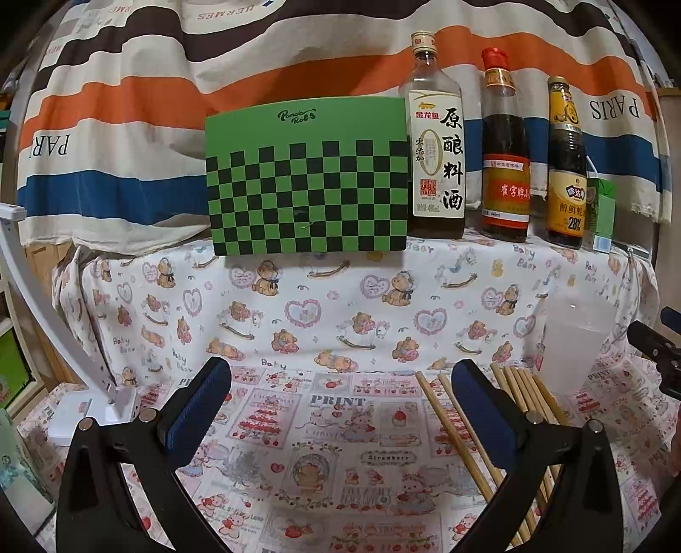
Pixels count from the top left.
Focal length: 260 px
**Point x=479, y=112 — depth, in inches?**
9.1 inches

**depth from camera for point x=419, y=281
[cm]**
24.8 centimetres

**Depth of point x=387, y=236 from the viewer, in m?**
0.213 metres

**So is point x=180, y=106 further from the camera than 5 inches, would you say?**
yep

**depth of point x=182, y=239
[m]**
0.289 metres

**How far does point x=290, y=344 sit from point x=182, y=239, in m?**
0.193 metres

